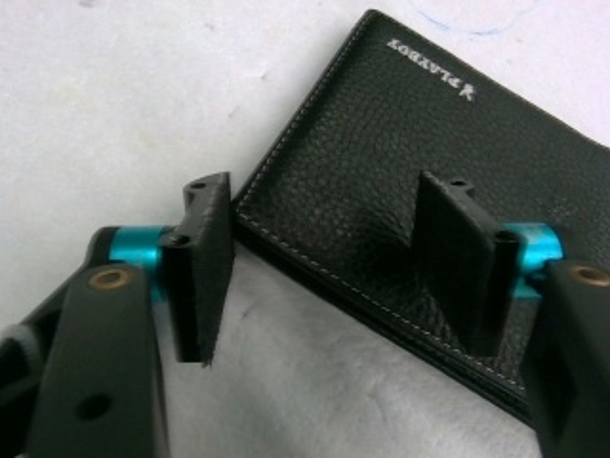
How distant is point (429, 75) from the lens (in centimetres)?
13.8

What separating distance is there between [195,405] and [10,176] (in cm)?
6.9

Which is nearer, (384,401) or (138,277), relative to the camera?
(138,277)

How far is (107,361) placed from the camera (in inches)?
2.02

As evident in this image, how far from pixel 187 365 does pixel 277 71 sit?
9.2cm

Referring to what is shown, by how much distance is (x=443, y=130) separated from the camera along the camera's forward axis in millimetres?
128

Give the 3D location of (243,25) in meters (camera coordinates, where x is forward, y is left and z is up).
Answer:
(0.135, 0.020, 0.067)

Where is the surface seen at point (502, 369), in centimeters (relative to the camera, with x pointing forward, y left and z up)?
(9.9, -4.7, -3.3)

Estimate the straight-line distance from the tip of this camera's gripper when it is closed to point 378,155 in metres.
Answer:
0.031

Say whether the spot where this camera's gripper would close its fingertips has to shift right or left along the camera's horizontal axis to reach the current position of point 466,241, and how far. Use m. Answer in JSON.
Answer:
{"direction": "right", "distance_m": 0.026}

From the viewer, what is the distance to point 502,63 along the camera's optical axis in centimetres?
17.0

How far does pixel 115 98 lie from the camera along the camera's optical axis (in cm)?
11.1

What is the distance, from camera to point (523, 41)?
0.594ft

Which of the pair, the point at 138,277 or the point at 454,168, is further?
the point at 454,168

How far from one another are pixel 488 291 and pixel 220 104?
0.289ft

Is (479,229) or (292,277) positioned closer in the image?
(479,229)

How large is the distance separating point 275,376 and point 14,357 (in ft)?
0.179

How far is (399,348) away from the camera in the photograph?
0.110 m

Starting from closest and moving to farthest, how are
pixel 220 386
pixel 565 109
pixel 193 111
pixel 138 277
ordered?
pixel 138 277
pixel 220 386
pixel 193 111
pixel 565 109

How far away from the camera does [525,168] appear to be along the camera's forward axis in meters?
0.130

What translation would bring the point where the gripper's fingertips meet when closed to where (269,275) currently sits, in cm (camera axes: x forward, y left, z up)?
(-0.6, 1.4, -0.6)

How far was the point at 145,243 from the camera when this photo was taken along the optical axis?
7.5 centimetres

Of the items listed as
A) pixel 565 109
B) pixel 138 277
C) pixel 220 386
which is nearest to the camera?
pixel 138 277

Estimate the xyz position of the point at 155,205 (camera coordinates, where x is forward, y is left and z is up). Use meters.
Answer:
(0.104, 0.038, 0.006)

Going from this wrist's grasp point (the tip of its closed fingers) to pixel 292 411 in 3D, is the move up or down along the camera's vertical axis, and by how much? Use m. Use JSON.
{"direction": "down", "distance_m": 0.036}

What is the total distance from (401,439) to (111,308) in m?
0.077

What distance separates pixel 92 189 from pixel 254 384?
0.201ft
